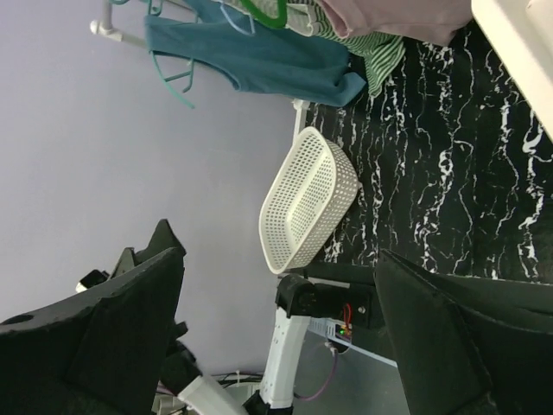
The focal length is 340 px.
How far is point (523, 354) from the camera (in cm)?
5.7
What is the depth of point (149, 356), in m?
0.112
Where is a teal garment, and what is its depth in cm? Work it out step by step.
Location: (282, 62)
Edges: (145, 18), (359, 91)
Apparent size = sqrt((359 - 145)^2 + (91 - 18)^2) = 226 px
Actual size: about 47.0 cm
Depth = focal length * actual size / apparent size = 340 * 47.0 / 226 = 70.7 cm
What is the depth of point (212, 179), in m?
0.954
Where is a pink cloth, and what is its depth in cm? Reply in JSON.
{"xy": [427, 21], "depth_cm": 48.7}
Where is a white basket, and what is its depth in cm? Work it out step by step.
Location: (314, 189)
Edges: (273, 272), (336, 145)
Apparent size = sqrt((336 - 273)^2 + (272 - 145)^2) = 142 px
Actual size: about 35.1 cm
Depth = focal length * actual size / apparent size = 340 * 35.1 / 142 = 84.0 cm
